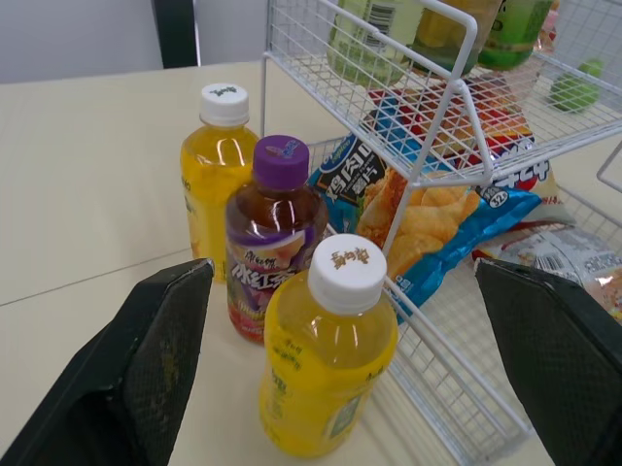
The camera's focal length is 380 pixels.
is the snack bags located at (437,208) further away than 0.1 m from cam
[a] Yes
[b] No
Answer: [a] Yes
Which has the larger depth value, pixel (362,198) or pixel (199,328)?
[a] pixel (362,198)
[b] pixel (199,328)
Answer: [a] pixel (362,198)
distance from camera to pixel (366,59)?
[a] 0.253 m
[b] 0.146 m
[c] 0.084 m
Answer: [a] 0.253 m
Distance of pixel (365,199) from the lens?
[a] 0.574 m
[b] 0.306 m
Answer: [b] 0.306 m
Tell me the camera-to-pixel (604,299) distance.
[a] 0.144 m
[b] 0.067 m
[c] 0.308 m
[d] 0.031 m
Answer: [c] 0.308 m
